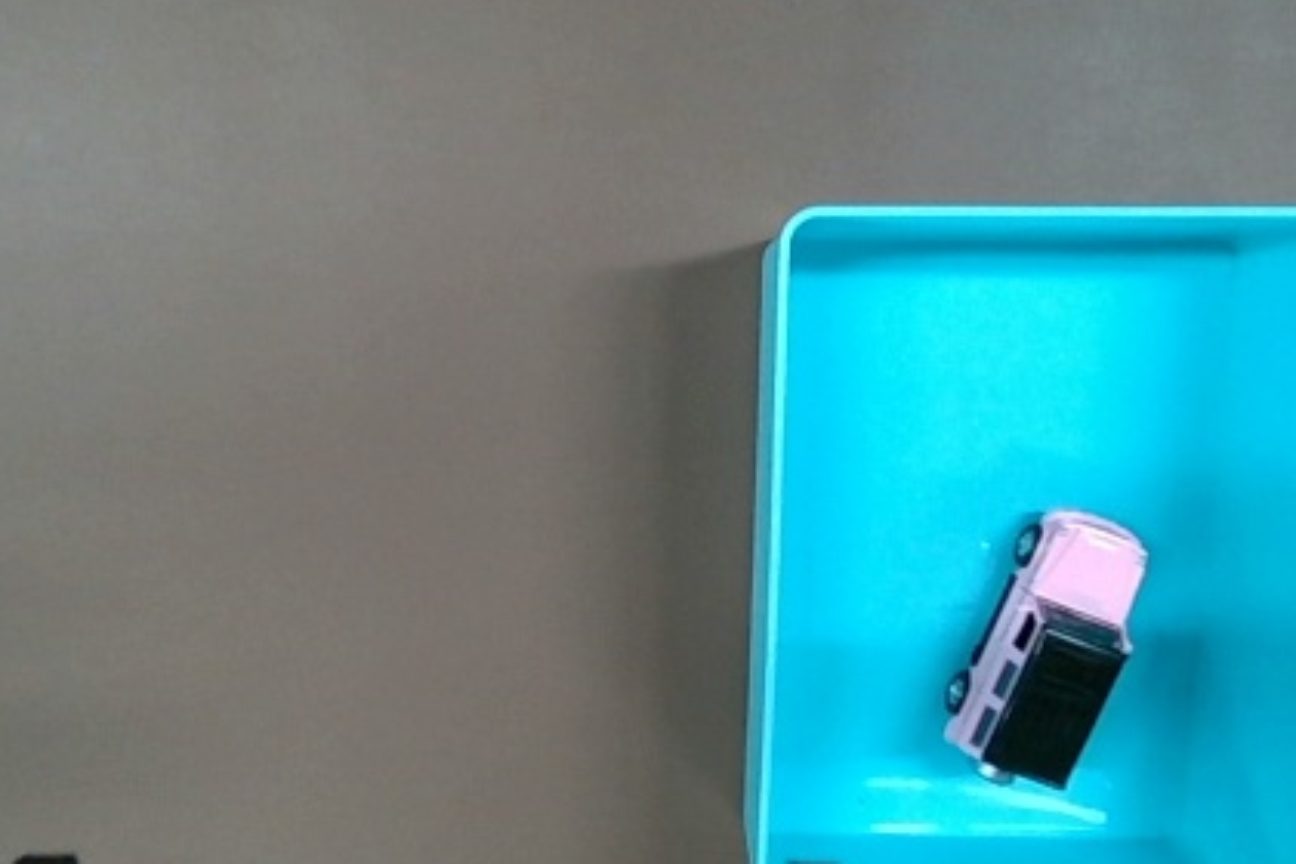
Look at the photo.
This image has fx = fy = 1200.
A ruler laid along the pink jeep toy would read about 129 millimeters.
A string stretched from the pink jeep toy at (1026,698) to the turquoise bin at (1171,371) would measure 168 millimeters.
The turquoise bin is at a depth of 553 millimeters.
